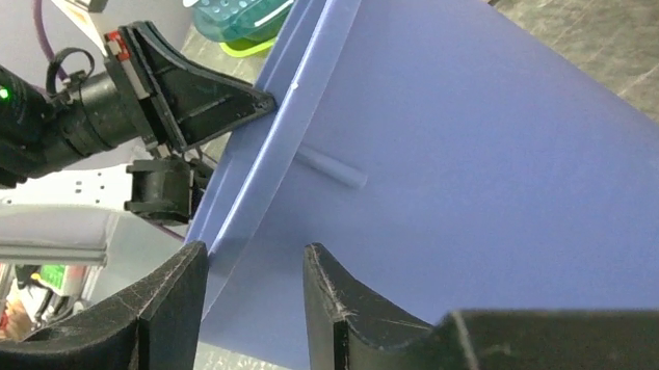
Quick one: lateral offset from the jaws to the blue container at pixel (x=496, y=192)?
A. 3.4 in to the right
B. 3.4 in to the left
A

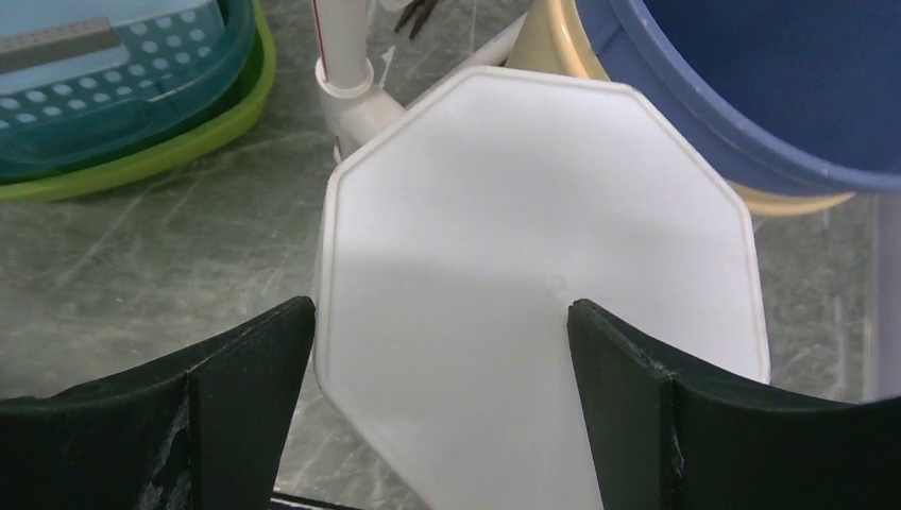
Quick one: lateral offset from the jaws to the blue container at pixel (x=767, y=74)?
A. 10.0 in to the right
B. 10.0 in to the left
A

